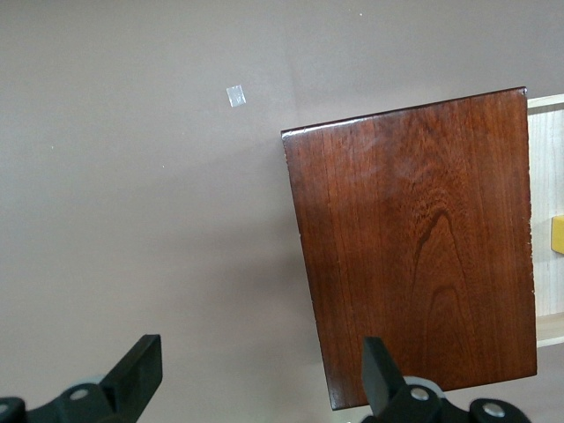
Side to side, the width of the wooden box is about 9.9 inches.
